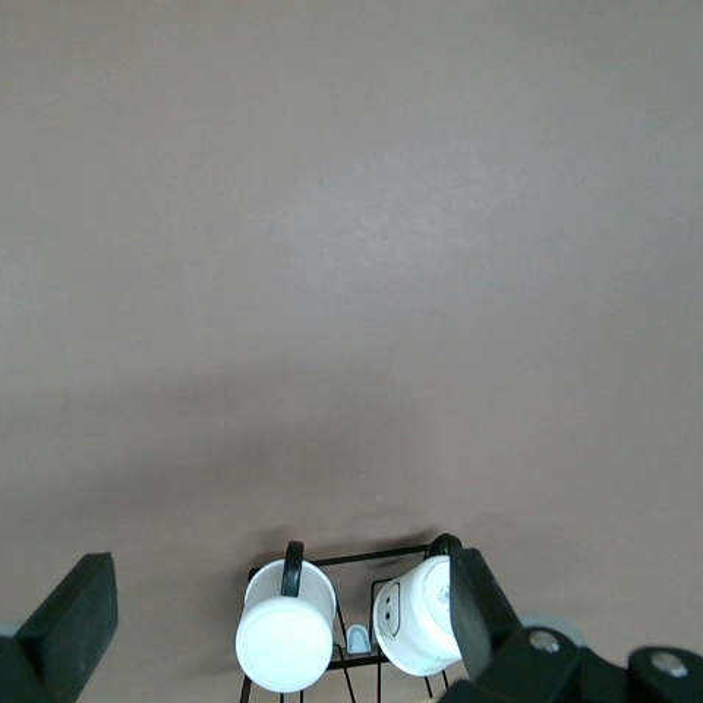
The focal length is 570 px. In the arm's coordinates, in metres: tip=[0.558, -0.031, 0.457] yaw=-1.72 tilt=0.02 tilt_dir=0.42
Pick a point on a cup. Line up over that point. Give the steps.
Cup: pixel (286, 623)
Going straight down, the gripper lands at: (312, 368)
Error right in the image ≈ -0.023 m
Error up in the image ≈ -0.208 m
Image right, in the arm's axes = (cos(yaw), sin(yaw)) = (cos(-1.72), sin(-1.72)) = (-0.149, -0.989)
Image up, in the arm's axes = (-sin(yaw), cos(yaw)) = (0.989, -0.149)
Move = error right × image right + error up × image up = -0.023 × (-0.149, -0.989) + (-0.208) × (0.989, -0.149) = (-0.202, 0.054) m
Target = tip + move = (0.558, -0.031) + (-0.202, 0.054) = (0.356, 0.023) m
Length of the move = √((-0.202)² + 0.054²) = 0.209 m
Lined up to begin with (within 0.02 m)? 0.209 ≥ 0.02, so no
